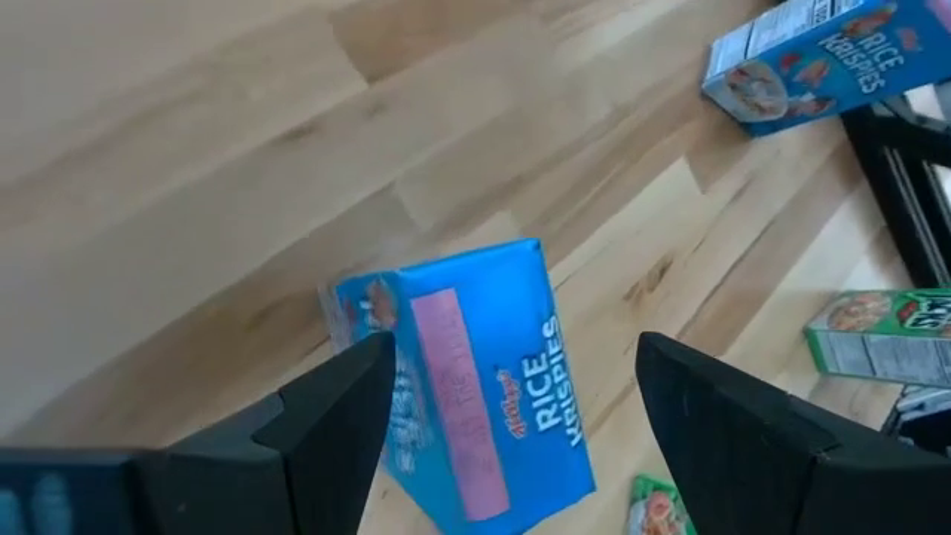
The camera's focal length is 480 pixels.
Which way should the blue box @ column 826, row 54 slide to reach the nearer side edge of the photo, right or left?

Right

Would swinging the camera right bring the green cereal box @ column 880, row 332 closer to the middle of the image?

Yes

